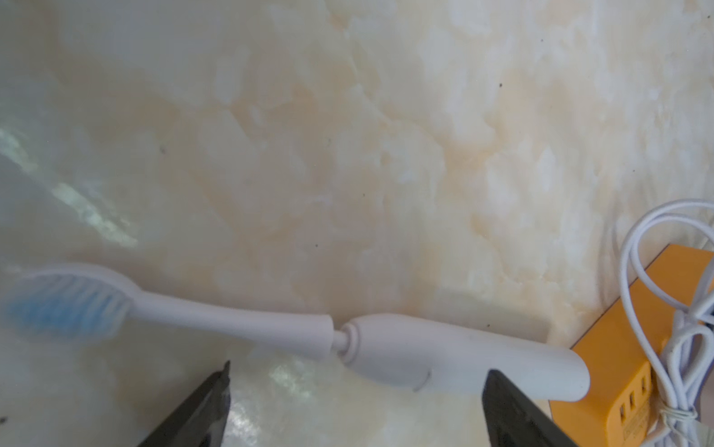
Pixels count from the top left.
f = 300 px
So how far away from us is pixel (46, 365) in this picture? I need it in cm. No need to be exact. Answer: ~8 centimetres
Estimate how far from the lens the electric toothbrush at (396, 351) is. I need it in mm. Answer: ~108 millimetres
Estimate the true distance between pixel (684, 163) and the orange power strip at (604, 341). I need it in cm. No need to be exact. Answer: ~14 centimetres
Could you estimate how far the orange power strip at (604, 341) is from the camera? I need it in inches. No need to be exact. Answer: ~7 inches
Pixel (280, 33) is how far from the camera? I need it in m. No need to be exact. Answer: ~0.09 metres
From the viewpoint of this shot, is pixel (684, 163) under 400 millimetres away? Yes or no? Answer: yes
